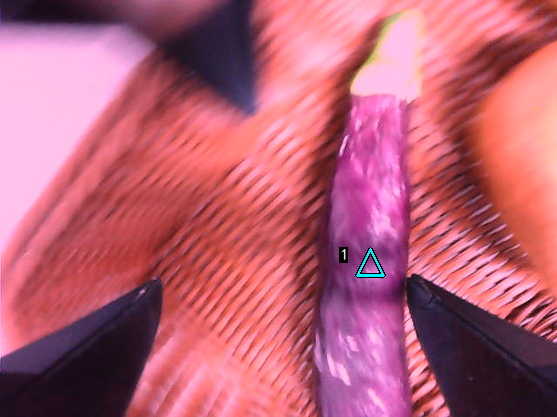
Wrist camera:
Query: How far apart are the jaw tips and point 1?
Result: 30 millimeters.
